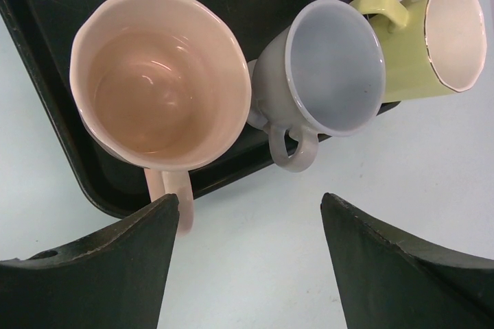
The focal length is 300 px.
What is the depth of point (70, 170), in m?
0.20
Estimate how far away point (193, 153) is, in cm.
17.2
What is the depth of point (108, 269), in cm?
7.6
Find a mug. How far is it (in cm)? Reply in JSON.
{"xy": [160, 79], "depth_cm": 22.3}
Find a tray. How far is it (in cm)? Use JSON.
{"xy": [45, 22], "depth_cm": 19.0}
